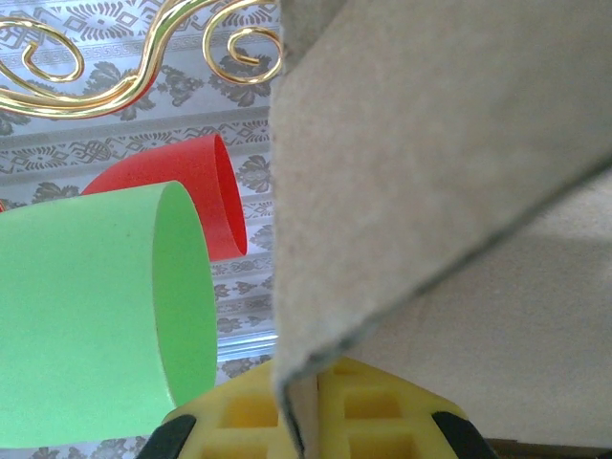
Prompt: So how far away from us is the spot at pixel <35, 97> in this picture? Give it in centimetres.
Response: 16.8 cm.

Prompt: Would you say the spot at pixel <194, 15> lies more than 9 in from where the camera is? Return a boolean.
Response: True

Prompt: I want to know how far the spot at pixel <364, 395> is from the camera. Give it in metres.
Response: 0.072 m.

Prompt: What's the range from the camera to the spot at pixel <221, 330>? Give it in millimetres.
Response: 852 mm.

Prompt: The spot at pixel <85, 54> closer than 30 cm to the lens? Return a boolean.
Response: False

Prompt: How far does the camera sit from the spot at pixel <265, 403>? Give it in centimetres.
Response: 7.2 cm.

